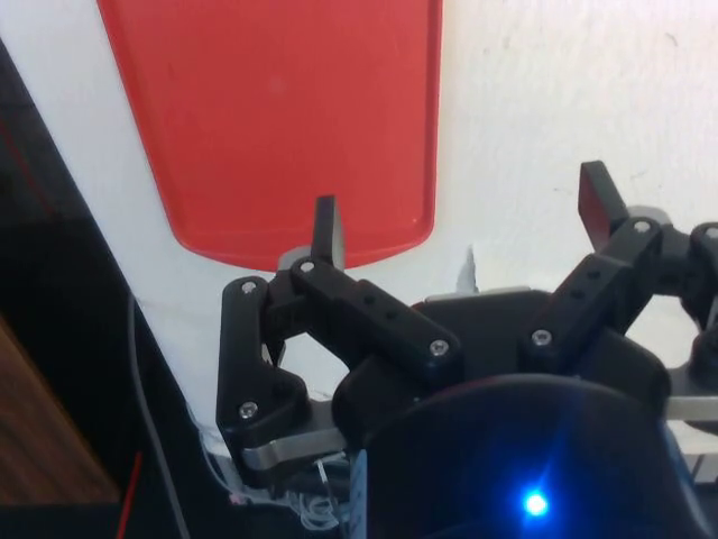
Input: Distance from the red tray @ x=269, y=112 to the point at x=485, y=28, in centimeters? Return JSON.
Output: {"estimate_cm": 19.3}
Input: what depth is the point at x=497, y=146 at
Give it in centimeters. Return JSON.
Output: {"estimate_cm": 62.3}
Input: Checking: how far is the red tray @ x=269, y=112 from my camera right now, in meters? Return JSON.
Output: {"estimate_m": 0.597}
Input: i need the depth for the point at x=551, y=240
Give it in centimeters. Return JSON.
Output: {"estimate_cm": 70.2}
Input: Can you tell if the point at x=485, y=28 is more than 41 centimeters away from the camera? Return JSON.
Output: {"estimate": true}
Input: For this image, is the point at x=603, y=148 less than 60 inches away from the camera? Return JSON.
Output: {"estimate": true}
